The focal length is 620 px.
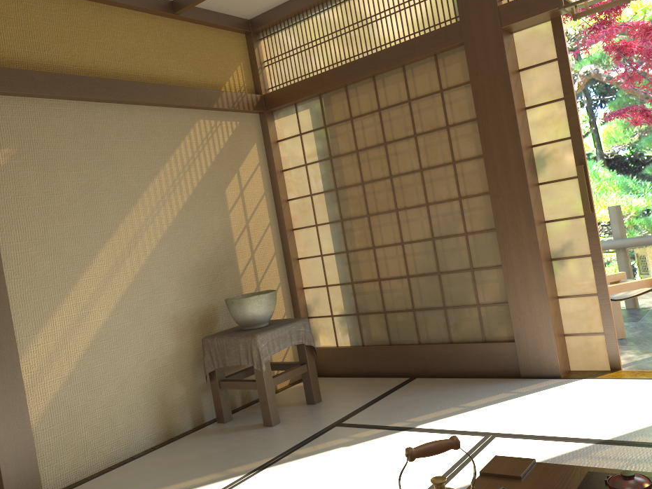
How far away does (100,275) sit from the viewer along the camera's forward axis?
3.83m

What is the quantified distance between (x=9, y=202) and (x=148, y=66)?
4.68 ft

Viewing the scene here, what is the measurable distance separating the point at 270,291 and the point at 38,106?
6.17ft

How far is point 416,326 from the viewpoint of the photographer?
4.60 m

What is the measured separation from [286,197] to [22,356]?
2.45 m

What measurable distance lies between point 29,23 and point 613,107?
26.8 feet

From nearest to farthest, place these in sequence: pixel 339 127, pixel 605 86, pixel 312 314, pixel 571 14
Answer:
pixel 571 14 < pixel 339 127 < pixel 312 314 < pixel 605 86

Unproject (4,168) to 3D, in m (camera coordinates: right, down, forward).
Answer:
(-1.79, -0.42, 3.44)

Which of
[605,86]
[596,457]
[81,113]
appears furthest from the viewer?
[605,86]

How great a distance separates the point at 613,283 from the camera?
5025 millimetres

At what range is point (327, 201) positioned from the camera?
16.3ft

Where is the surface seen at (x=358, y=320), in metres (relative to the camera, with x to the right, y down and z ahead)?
(0.26, 0.60, 4.91)

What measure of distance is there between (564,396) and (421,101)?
7.07ft

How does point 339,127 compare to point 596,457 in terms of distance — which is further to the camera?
point 339,127

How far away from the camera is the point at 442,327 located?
4473 millimetres

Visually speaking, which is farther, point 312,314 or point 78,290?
point 312,314

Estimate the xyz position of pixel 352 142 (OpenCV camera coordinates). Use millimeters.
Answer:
(204, -781, 4748)

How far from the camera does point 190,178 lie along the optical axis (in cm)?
449

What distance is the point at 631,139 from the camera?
9101 millimetres

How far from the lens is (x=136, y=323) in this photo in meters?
3.99

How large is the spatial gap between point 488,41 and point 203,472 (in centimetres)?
308

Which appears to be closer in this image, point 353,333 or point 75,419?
point 75,419

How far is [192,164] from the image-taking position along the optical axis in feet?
14.9
